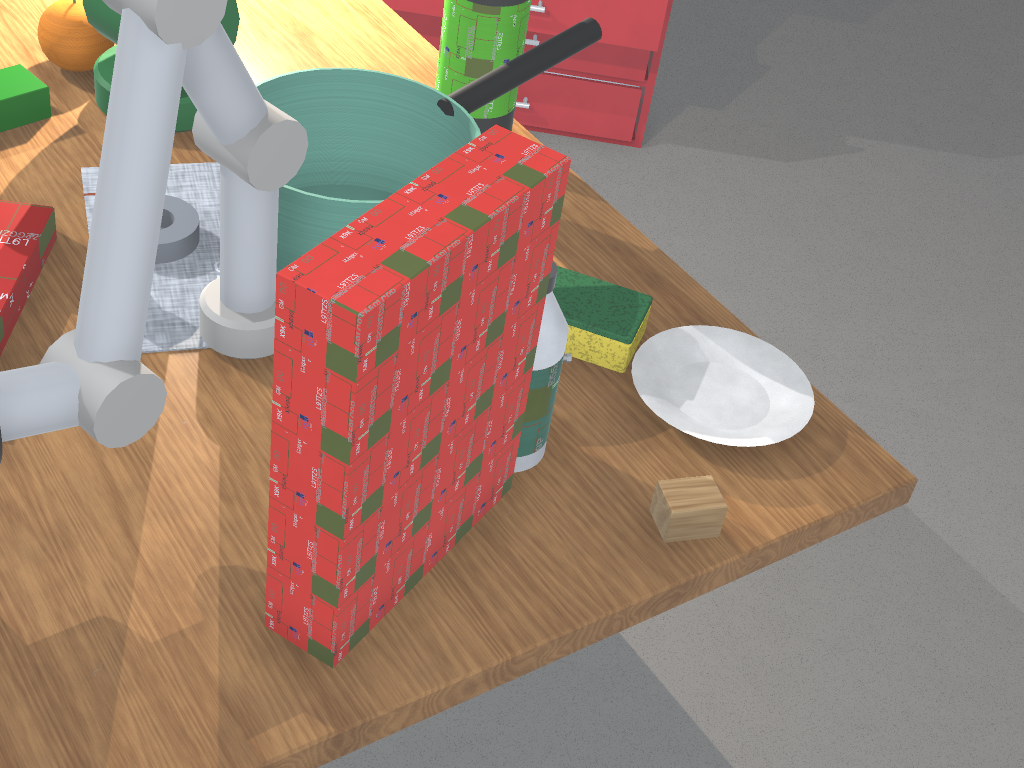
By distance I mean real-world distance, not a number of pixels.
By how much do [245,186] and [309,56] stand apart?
19.30 inches

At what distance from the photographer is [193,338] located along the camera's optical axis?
108.6cm

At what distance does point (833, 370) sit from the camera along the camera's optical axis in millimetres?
2694

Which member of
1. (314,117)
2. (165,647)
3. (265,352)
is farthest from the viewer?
(314,117)

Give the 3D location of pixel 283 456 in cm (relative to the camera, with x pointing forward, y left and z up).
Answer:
(79.1, 12.5, -4.0)

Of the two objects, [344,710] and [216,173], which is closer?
[344,710]

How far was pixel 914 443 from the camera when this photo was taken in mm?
2563

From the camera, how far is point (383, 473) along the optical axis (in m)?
0.81

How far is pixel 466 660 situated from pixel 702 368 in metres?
0.35

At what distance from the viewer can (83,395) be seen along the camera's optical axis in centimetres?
86.4

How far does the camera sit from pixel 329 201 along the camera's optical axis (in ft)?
3.44

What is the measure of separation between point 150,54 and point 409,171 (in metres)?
0.41

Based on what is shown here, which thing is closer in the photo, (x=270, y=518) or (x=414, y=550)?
(x=270, y=518)

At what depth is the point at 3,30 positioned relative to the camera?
1.40m

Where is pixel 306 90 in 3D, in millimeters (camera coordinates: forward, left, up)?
(1195, 170, 243)

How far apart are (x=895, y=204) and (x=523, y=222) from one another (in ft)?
8.29

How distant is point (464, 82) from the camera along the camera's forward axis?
1.29 meters
